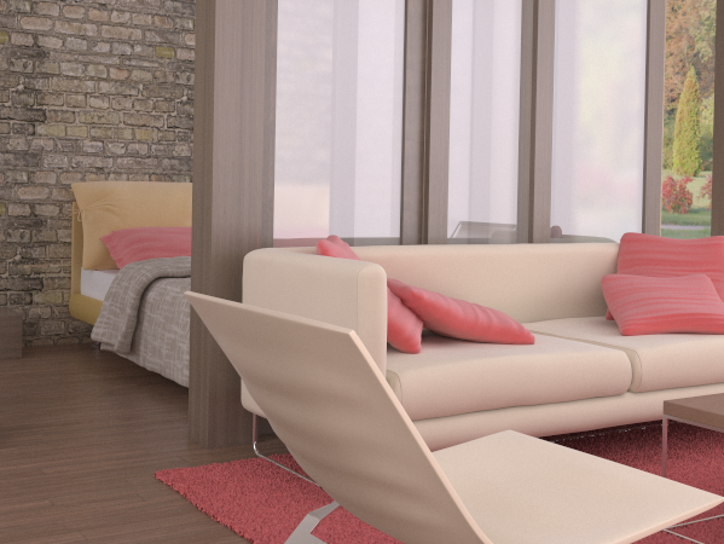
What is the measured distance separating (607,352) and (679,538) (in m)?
0.83

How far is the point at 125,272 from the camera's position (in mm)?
5567

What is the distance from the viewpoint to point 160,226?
6544mm

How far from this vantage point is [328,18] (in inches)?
170

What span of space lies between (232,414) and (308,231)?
780 millimetres

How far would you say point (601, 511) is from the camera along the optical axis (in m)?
2.15

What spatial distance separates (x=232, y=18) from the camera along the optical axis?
3979 millimetres

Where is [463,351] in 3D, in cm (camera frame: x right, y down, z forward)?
(34, 26, 359)

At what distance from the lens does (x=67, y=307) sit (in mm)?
6644

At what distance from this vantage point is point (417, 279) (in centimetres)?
420

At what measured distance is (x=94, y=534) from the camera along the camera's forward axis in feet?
10.1

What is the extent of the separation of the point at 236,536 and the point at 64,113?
4.11 meters

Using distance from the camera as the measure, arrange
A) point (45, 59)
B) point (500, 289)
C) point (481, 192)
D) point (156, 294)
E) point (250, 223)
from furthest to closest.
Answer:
1. point (45, 59)
2. point (156, 294)
3. point (481, 192)
4. point (500, 289)
5. point (250, 223)

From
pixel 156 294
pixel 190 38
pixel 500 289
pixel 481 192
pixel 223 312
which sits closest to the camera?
pixel 223 312

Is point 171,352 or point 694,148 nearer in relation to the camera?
point 171,352

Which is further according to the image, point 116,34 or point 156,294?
point 116,34

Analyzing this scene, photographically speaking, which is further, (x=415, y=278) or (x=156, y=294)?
(x=156, y=294)

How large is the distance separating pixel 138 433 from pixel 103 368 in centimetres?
158

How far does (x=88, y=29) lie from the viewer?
6.56m

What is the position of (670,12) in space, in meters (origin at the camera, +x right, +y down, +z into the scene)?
(2.05, -1.72, 6.92)

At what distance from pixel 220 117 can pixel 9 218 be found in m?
2.90

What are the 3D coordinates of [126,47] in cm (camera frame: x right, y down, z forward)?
(-146, -139, 668)

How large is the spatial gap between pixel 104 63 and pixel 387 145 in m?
2.82
